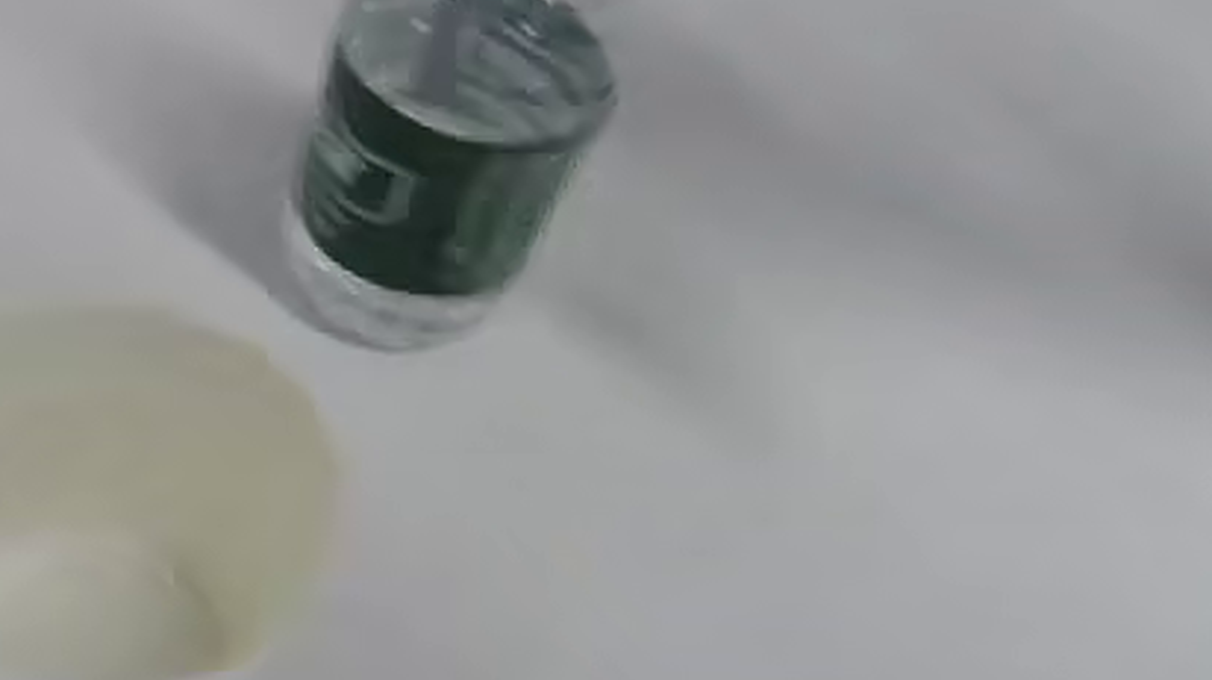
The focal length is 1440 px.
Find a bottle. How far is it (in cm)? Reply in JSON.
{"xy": [469, 101], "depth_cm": 29.9}
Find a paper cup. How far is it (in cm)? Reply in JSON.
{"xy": [89, 498], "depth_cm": 29.3}
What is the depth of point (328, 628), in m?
0.315
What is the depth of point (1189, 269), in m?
0.482
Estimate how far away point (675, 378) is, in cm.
38.8
